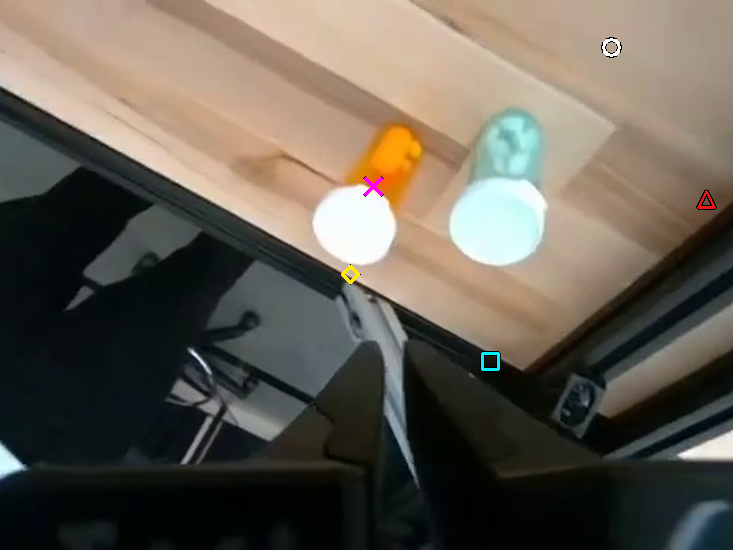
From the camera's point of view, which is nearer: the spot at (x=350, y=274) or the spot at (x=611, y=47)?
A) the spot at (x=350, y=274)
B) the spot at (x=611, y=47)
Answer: B
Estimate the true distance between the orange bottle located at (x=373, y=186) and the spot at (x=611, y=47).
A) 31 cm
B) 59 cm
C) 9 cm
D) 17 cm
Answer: C
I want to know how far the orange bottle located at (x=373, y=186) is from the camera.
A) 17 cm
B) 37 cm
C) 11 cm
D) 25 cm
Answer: A
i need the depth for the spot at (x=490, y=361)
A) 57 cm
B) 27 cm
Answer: B
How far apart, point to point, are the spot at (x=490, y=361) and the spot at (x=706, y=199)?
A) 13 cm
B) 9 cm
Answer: A
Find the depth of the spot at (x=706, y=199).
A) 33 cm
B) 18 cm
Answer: B
